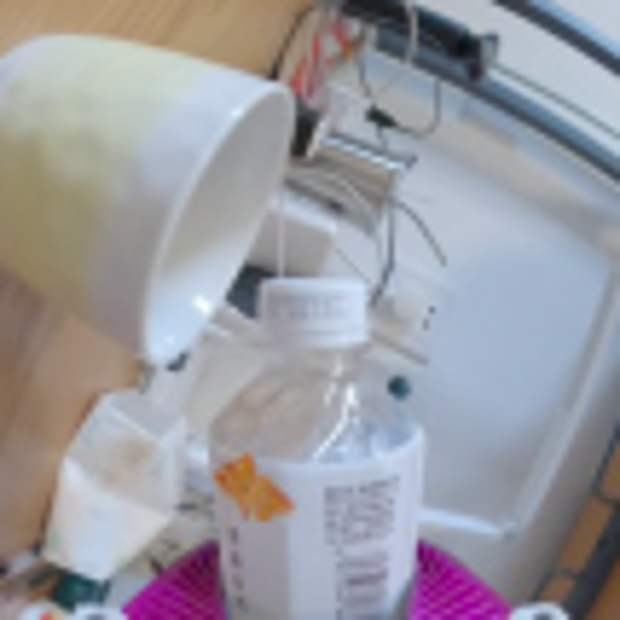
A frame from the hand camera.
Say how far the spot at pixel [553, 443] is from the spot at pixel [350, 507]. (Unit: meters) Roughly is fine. 0.44 meters
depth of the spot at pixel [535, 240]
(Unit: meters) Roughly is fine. 0.57 meters
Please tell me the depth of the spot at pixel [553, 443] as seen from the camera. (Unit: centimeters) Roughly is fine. 45 centimeters
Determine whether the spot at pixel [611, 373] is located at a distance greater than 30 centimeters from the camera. yes
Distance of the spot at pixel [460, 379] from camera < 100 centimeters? yes
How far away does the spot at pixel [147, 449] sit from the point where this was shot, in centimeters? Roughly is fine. 31 centimeters
